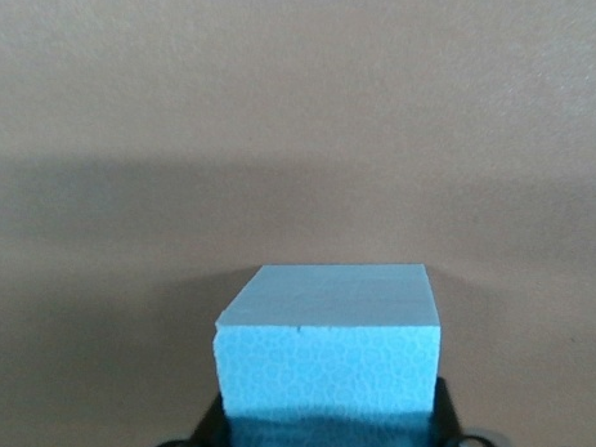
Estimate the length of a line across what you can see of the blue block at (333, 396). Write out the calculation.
True size: about 5.5 cm
Edges: (223, 396), (433, 396)
Size in pixels = 433 - 223 = 210 px
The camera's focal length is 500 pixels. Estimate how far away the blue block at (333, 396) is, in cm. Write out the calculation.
Distance from the camera = focal length * true size / size in pixels = 500 * 5.5 / 210 = 13.1 cm
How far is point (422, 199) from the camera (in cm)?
17.3
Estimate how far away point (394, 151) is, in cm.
17.1
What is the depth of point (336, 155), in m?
0.171
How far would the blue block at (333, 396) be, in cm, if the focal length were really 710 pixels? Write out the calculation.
Distance from the camera = focal length * true size / size in pixels = 710 * 5.5 / 210 = 18.6 cm
